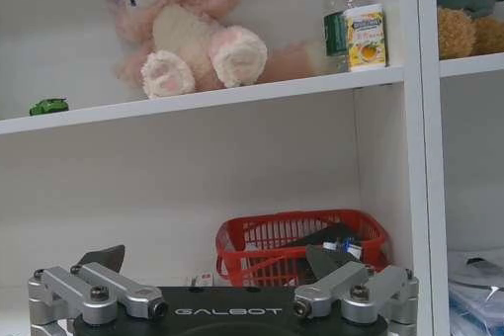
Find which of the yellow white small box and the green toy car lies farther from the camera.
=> green toy car
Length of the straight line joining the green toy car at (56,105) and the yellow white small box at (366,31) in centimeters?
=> 43.3
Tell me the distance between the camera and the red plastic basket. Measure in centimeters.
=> 55.6
